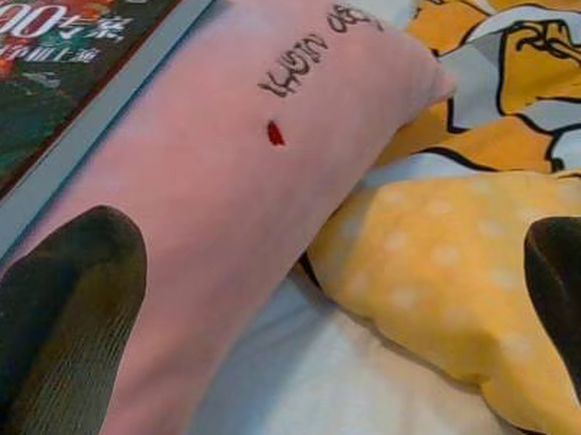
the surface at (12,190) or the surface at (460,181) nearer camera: surface at (12,190)
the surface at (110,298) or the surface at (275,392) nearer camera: surface at (110,298)
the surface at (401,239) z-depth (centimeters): 27.5
